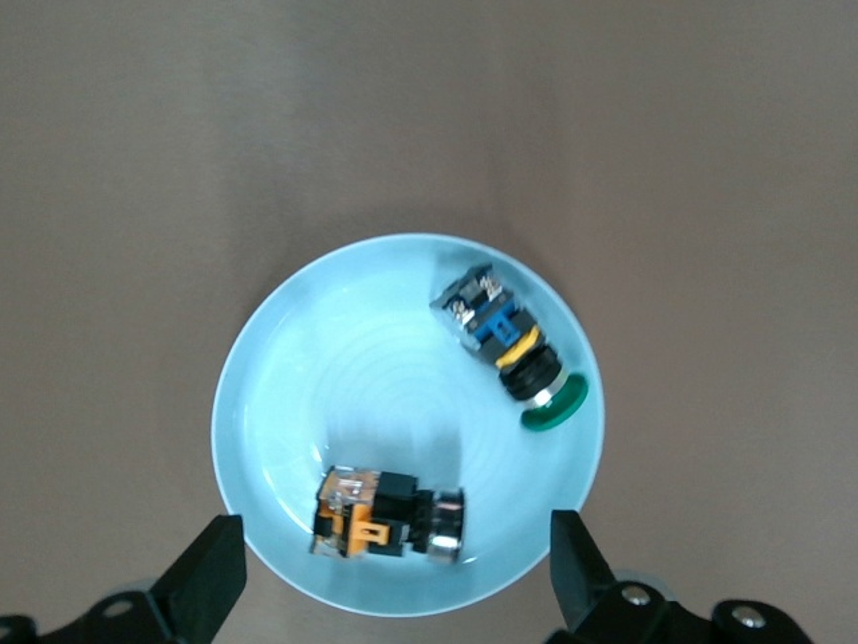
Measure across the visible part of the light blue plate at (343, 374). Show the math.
True span ≈ 18.4 cm
Opposite edges: (289, 583), (523, 265)
Span in the image = √((523 − 289)² + (583 − 265)²) = 395 px
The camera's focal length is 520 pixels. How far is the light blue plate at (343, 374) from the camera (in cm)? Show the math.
Depth = focal length × true span / span in the image = 520 × 18.4 / 395 = 24.2 cm
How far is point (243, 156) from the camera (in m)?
0.237
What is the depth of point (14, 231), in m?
0.226
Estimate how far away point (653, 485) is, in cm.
28.6
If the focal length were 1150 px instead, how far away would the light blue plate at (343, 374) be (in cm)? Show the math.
Depth = focal length × true span / span in the image = 1150 × 18.4 / 395 = 53.6 cm
